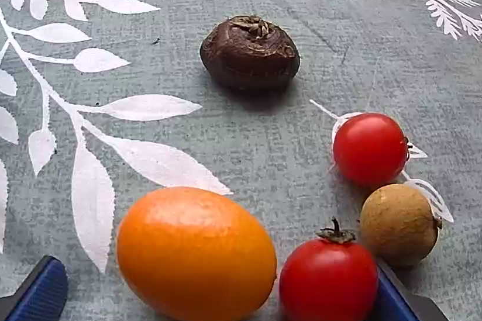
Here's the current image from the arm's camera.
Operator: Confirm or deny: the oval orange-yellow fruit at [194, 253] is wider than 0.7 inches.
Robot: Yes.
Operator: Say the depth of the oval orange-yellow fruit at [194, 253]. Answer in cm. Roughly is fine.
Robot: ~8 centimetres.
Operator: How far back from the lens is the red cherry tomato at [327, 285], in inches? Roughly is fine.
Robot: ~3 inches.
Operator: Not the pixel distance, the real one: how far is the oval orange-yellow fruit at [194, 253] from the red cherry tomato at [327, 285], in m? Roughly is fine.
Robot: ~0.04 metres.
